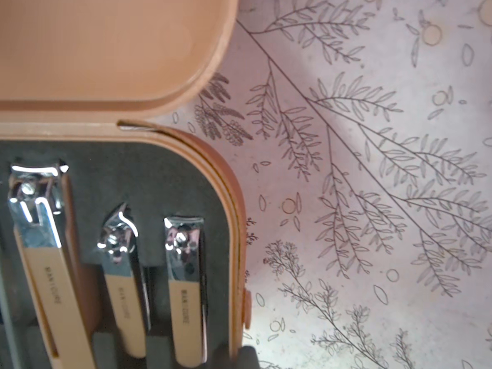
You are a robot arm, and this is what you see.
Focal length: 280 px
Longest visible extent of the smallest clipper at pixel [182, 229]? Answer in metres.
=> 0.051 m
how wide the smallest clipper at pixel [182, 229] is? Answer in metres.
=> 0.011 m
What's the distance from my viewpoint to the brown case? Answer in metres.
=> 0.078 m
